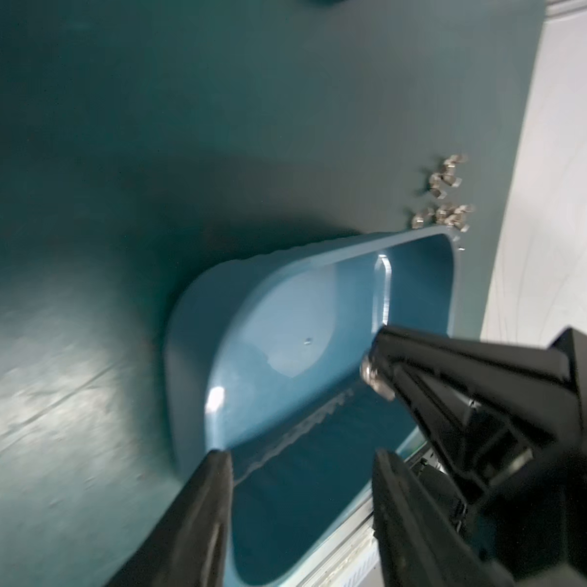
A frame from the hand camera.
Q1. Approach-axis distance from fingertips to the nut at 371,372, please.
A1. approx. 3.1 in

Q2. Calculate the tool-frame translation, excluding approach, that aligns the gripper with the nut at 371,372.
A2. 1.4 in right, then 1.3 in down

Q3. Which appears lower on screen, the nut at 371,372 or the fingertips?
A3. the fingertips

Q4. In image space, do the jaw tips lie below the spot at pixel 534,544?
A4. no

